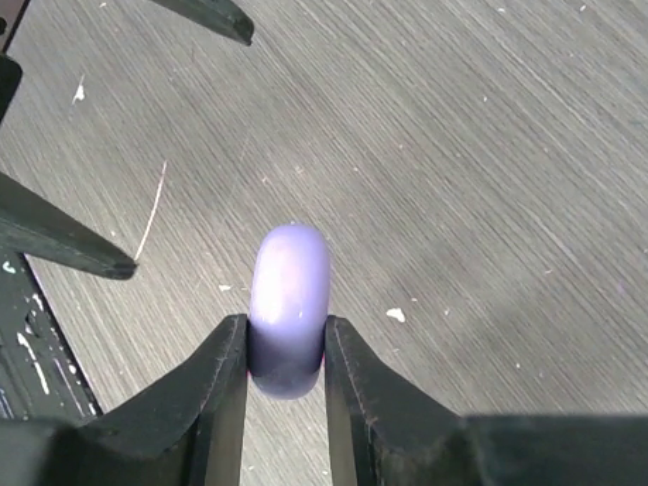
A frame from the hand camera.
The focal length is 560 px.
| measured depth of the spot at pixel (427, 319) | 305 millimetres |
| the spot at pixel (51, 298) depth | 373 millimetres |
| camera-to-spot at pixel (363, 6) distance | 349 millimetres |
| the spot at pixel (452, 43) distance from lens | 330 millimetres |
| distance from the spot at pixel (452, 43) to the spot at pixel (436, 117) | 46 millimetres |
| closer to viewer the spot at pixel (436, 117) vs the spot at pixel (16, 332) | the spot at pixel (436, 117) |
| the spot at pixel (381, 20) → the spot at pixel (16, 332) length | 322 millimetres |
